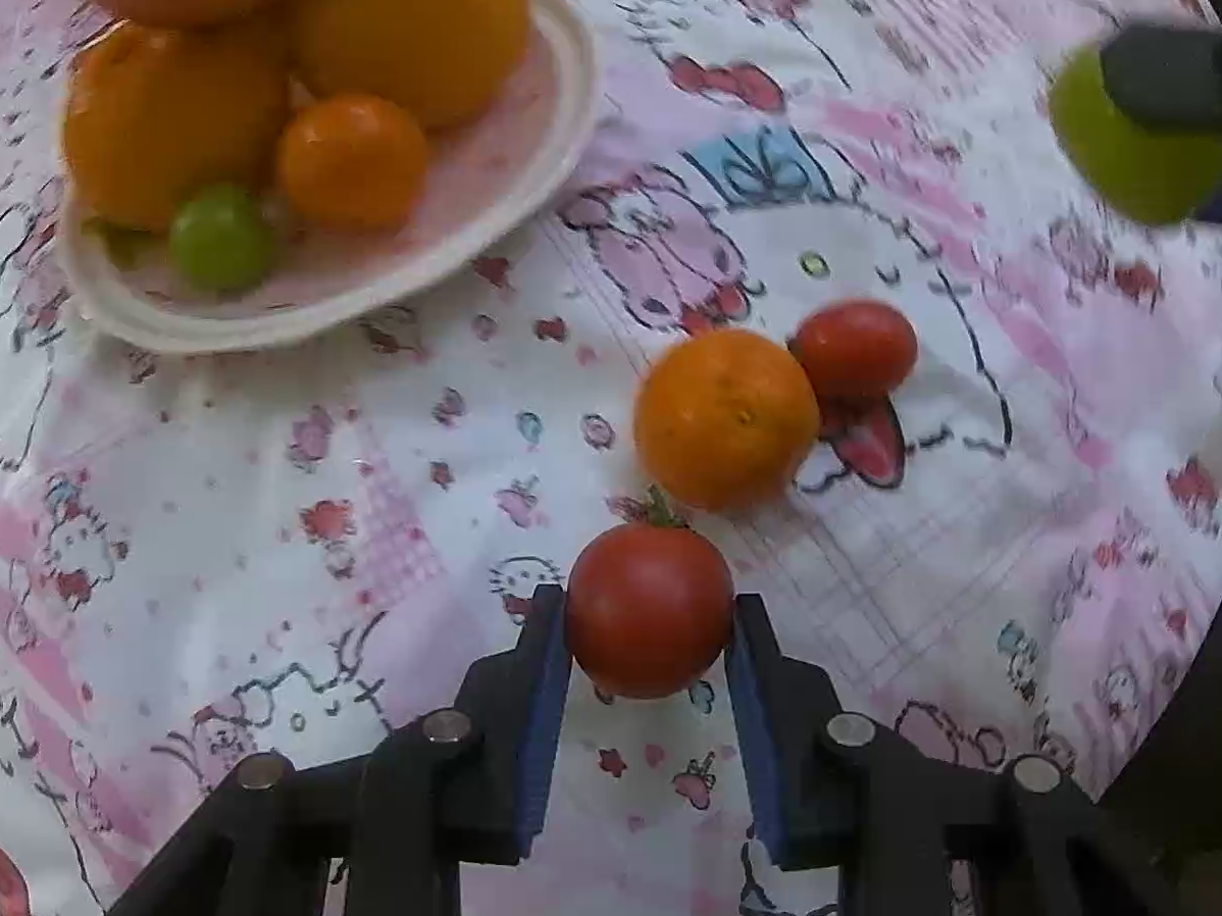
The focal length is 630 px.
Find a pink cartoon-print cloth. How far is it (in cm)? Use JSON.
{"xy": [117, 571], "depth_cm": 12.4}
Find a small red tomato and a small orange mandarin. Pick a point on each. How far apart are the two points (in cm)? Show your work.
Small red tomato: at (650, 595), depth ≈ 10.9 cm
Small orange mandarin: at (723, 424), depth ≈ 13.5 cm
Difference across the image ≈ 3.5 cm
Depth difference = 13.5 − 10.9 = 2.6 cm
Straight-line distance = √(difference across the image² + depth difference²) = √(3.5² + 2.6²) = 4.4 cm
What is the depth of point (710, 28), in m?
0.222
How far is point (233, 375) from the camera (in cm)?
14.8
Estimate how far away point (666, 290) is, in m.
0.180
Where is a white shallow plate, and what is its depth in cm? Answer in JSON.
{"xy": [502, 166], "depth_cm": 18.1}
